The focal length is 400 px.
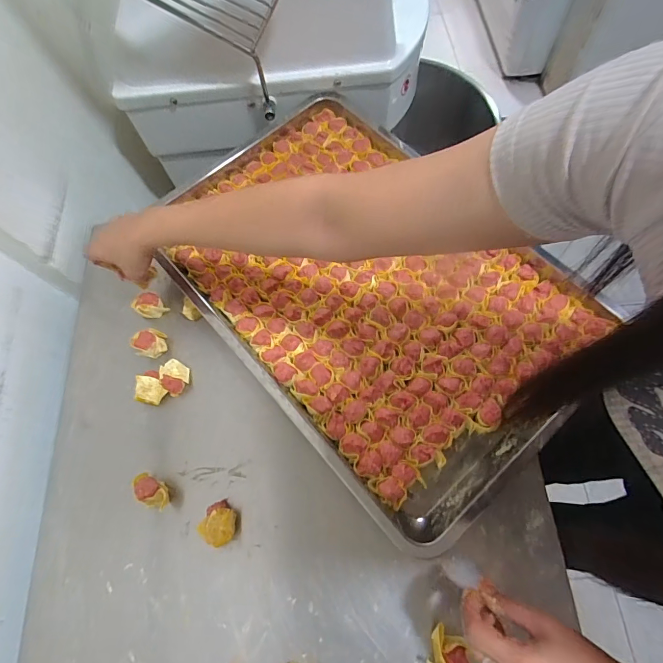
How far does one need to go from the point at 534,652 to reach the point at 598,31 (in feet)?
5.487

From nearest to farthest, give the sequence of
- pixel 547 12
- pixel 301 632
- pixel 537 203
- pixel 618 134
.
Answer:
pixel 618 134 < pixel 537 203 < pixel 301 632 < pixel 547 12

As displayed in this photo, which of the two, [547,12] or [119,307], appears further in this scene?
[547,12]

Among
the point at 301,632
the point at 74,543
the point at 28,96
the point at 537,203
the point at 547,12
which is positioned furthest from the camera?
the point at 547,12

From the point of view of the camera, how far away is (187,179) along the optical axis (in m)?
0.818

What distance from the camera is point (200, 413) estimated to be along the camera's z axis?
52.4 cm

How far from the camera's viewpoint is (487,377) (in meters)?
0.490

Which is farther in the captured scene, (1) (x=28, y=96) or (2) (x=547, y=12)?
(2) (x=547, y=12)

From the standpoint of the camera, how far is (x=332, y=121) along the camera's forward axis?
65.0 centimetres

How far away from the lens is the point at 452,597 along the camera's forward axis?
1.462 feet

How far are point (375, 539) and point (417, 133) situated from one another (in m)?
1.033

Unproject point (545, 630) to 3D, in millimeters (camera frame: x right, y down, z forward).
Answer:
(176, 246, 330)

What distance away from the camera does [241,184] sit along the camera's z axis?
2.053ft

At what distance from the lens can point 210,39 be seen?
1.817ft

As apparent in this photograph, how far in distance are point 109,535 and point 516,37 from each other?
73.19 inches

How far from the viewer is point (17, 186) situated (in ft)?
1.729

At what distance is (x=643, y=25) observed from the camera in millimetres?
1275

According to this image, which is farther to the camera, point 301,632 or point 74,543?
point 74,543

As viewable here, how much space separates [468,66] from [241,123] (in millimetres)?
1362

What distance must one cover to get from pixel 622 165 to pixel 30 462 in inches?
26.90

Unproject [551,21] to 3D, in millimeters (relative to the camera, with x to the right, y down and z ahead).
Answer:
(735, -1039, 1347)

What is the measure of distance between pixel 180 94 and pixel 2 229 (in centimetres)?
33.7

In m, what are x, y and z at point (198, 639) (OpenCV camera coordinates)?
(-0.143, 0.331, 0.432)
